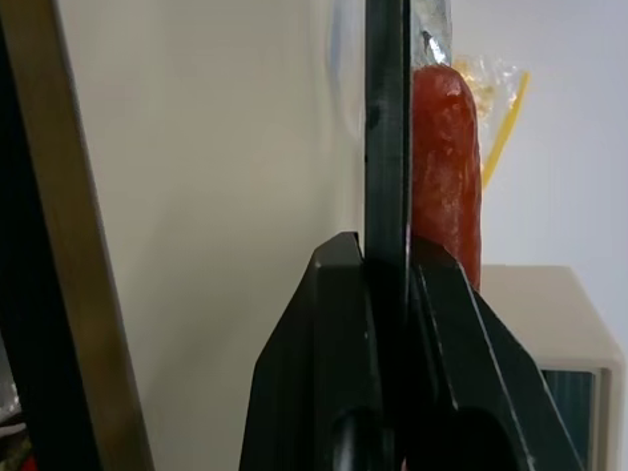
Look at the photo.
The spot at pixel 308,304 appears at a camera distance of 7.2 centimeters.
The straight-line distance between the spot at pixel 413,274 and the spot at pixel 461,174 is 3.5 centimeters.
Seen from the camera, the spot at pixel 382,261 lies at a depth of 7.1 centimeters.
Taking the spot at pixel 413,274 as the reference, the spot at pixel 461,174 is farther away by 2.7 centimeters.
The distance between the camera and the spot at pixel 397,43 comes out to 6.7 centimeters.
The spot at pixel 366,317 has a depth from the camera of 6.7 centimeters.
